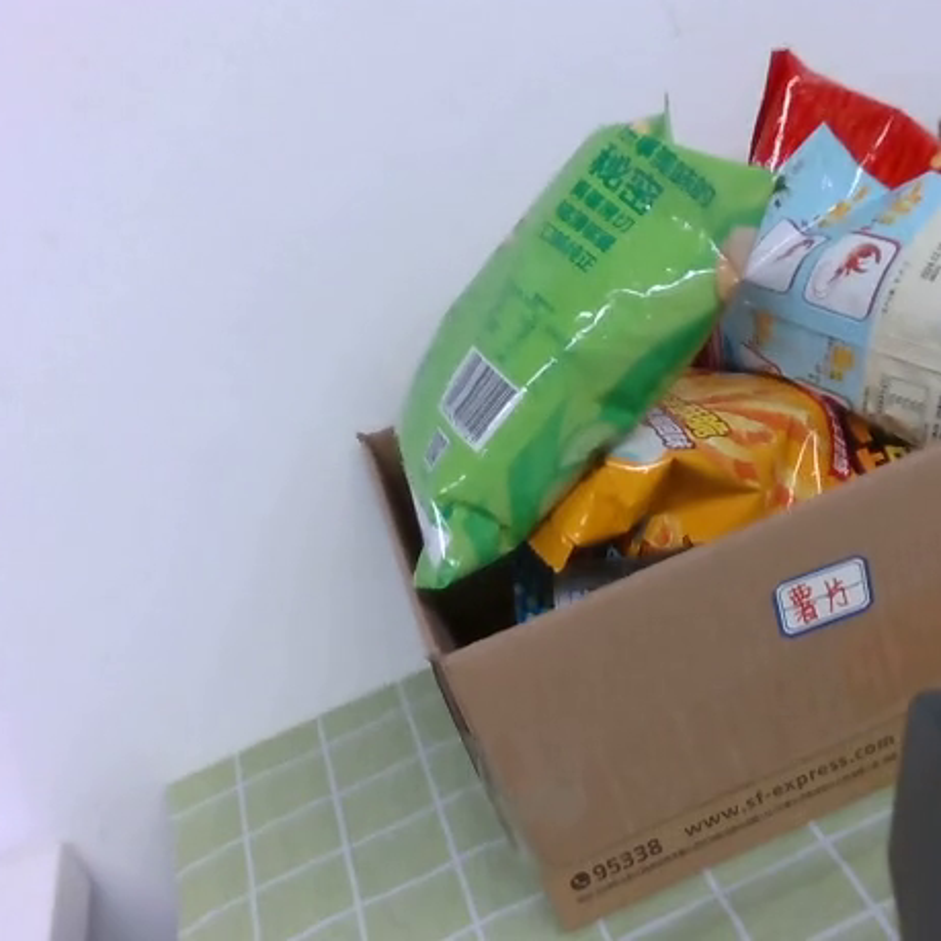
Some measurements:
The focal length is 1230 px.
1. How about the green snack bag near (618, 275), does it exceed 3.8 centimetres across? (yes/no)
Yes.
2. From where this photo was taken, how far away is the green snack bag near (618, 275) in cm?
46.4 centimetres.
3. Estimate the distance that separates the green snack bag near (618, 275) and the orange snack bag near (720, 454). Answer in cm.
9.5 centimetres.
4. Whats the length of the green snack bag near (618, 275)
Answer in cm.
17.7 centimetres.
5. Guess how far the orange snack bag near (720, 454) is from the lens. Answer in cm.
51.3 centimetres.
